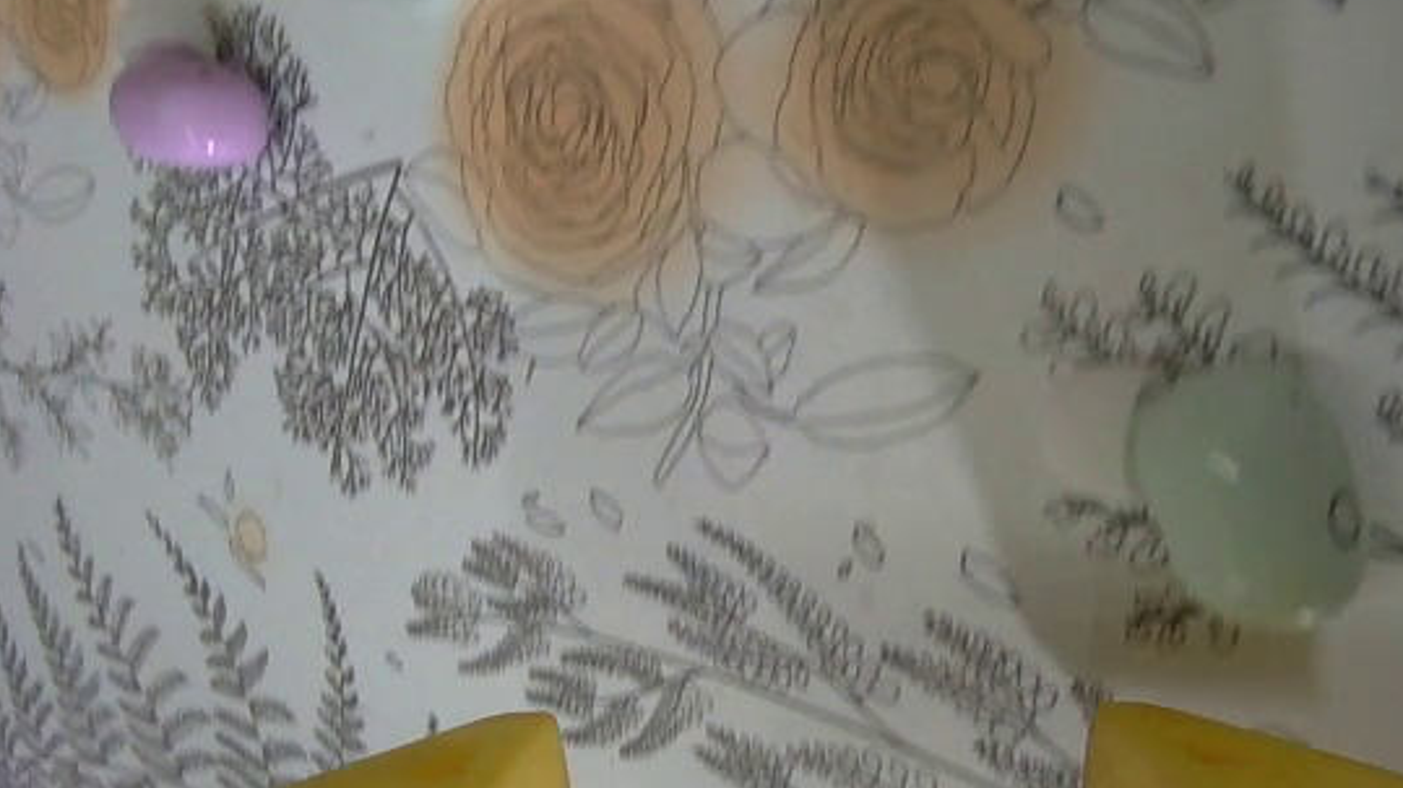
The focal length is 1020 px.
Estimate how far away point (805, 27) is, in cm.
10.2
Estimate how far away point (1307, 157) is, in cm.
8.3
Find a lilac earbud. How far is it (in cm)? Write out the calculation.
Position in the image: (186, 113)
Endpoints: (112, 88), (268, 127)
Apparent size = √((268 − 112)² + (127 − 88)²) = 161 px
Actual size ≈ 2.1 cm
Depth = focal length × actual size / apparent size = 1020 × 2.1 / 161 = 13.3 cm
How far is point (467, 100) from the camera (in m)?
0.124
